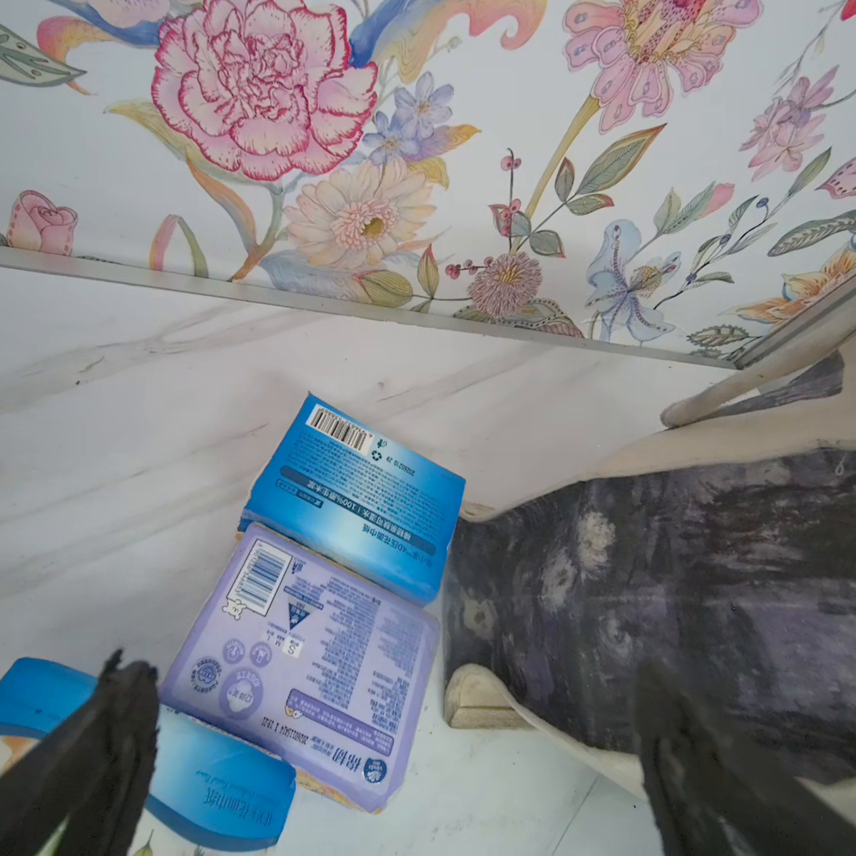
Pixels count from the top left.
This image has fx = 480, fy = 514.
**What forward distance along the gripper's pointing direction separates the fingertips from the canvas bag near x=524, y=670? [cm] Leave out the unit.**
14.3

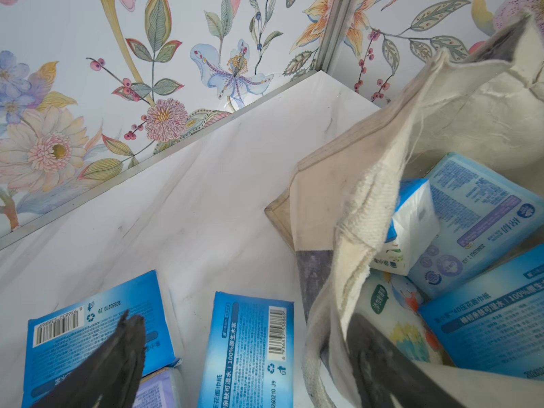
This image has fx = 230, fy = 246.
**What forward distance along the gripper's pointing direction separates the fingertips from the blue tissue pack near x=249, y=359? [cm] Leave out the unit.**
7.2

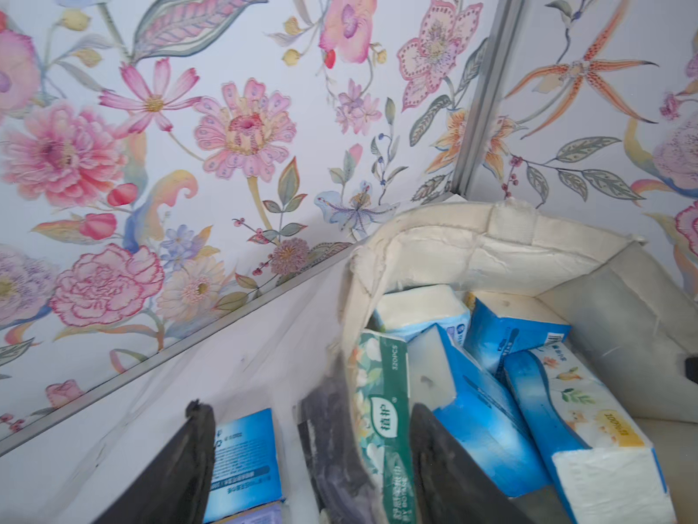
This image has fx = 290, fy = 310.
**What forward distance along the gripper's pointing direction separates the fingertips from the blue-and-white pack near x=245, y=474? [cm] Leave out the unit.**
13.8

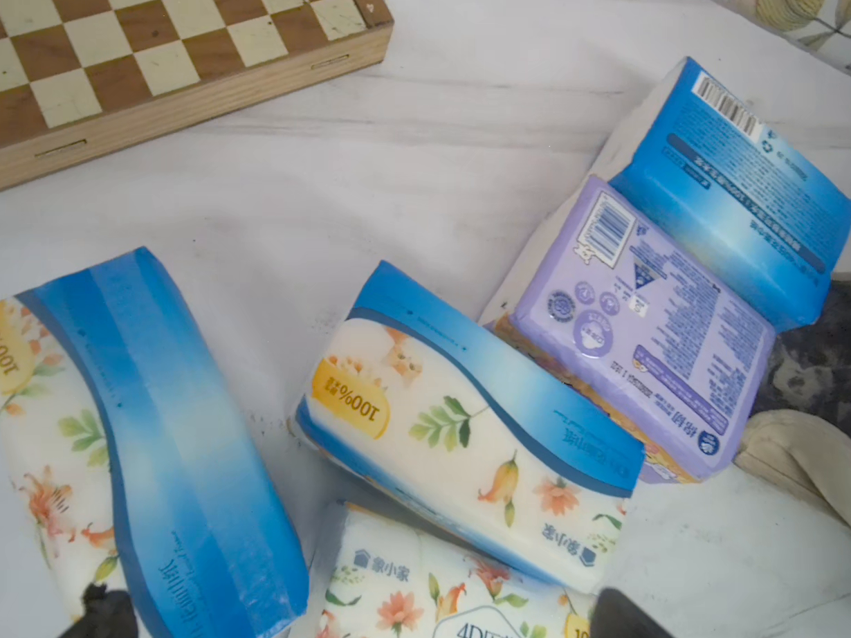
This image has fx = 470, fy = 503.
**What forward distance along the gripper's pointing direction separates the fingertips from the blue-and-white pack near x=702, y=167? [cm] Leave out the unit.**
20.4

